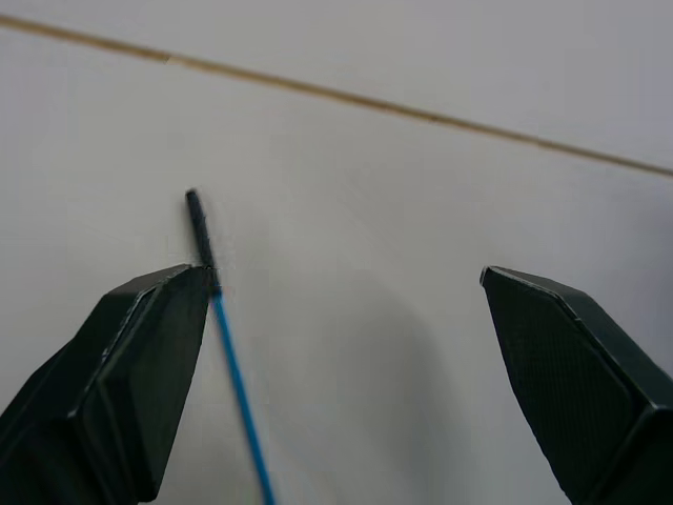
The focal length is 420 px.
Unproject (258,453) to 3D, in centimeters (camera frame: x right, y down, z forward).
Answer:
(-1.9, 5.0, 10.1)

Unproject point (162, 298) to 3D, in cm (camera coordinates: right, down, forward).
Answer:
(-3.0, 0.8, 7.2)

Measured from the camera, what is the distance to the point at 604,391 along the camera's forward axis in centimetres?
6.1

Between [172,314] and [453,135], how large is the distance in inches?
5.34

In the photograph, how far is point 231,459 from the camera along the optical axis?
10.0 centimetres

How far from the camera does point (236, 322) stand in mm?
115

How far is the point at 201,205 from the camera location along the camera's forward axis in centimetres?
13.0

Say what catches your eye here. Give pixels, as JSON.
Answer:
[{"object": "thin blue net handle", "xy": [238, 385]}]

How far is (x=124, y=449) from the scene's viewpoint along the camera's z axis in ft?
0.21

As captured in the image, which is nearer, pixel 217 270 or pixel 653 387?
pixel 653 387

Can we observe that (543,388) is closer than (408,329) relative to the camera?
Yes

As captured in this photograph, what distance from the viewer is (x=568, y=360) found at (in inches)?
2.69

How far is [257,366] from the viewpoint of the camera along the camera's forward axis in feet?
0.36

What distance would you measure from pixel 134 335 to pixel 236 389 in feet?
0.16

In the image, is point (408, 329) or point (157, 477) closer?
point (157, 477)

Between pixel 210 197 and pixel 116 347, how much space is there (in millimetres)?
79

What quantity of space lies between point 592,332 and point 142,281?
80mm

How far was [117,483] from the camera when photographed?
6.0 cm
